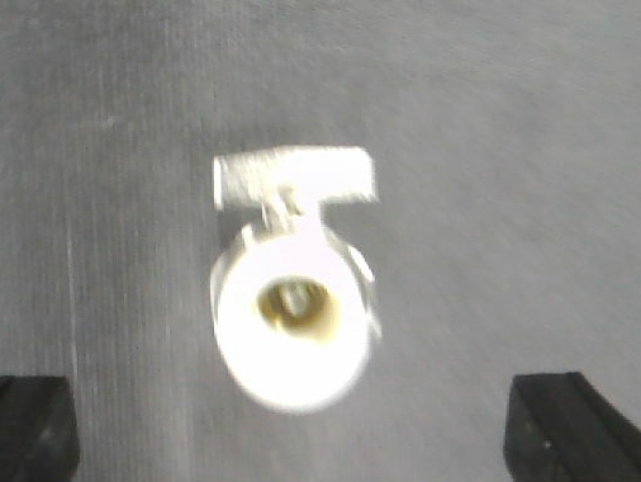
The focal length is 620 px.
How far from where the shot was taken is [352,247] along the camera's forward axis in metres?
0.222

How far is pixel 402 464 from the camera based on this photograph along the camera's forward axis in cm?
22.9

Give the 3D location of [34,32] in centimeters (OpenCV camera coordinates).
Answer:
(-9.7, -7.1, 20.9)

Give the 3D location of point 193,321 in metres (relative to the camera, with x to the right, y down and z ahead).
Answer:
(-0.045, 0.029, 0.221)

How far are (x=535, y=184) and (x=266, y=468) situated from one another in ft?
0.456

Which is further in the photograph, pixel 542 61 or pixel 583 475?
pixel 542 61

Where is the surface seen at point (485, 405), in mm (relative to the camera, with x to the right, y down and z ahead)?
(59, 59, 229)

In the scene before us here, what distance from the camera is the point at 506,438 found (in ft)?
0.368

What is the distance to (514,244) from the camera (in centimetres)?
22.6

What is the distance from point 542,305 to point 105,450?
0.164 meters

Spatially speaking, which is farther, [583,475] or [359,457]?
[359,457]

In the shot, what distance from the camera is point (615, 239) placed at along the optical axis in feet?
0.748

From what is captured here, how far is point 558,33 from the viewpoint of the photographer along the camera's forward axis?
0.222 m

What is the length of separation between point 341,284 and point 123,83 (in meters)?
0.103

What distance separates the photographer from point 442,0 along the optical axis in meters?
0.218

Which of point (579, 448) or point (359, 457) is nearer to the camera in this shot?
point (579, 448)

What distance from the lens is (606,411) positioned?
0.099 meters

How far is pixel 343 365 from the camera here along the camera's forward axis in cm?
18.8

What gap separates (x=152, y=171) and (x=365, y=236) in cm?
7.8

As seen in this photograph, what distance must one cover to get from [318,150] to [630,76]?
111 mm

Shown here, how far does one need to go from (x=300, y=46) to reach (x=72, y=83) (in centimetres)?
7.9
